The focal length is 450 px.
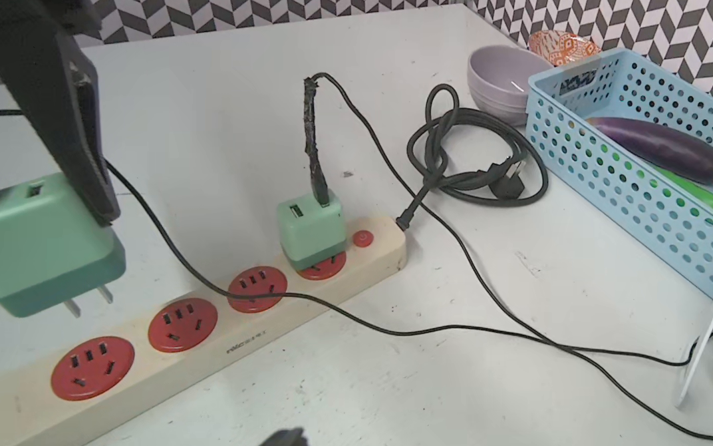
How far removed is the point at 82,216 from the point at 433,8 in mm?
677

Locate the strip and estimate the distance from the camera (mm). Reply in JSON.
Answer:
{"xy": [188, 343], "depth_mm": 331}

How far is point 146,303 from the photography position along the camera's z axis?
1.256 feet

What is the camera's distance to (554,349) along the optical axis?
13.09 inches

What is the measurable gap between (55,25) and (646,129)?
0.496 metres

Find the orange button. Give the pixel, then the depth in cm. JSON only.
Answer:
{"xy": [362, 237], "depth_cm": 38.6}

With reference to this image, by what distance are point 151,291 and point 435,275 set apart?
20.9 centimetres

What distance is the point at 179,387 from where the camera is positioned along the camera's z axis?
33.7 centimetres

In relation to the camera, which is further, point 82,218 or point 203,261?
point 203,261

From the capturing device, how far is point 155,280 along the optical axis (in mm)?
395

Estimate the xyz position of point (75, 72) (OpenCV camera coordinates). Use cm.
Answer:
(-11.4, -6.2, 23.3)

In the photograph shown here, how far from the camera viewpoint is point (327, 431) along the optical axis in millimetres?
312

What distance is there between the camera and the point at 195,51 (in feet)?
2.134

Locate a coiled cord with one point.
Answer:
(471, 170)

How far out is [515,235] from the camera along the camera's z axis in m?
0.412

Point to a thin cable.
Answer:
(416, 333)

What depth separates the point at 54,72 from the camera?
214mm

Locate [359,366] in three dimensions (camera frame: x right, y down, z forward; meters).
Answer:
(0.007, 0.094, 0.338)

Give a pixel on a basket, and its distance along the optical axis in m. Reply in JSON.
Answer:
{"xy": [622, 156], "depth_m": 0.371}

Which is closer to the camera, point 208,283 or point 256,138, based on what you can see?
point 208,283

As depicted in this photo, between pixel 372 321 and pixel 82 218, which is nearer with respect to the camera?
pixel 82 218

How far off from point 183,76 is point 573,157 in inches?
18.45

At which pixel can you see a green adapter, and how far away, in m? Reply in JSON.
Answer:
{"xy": [29, 245], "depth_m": 0.241}
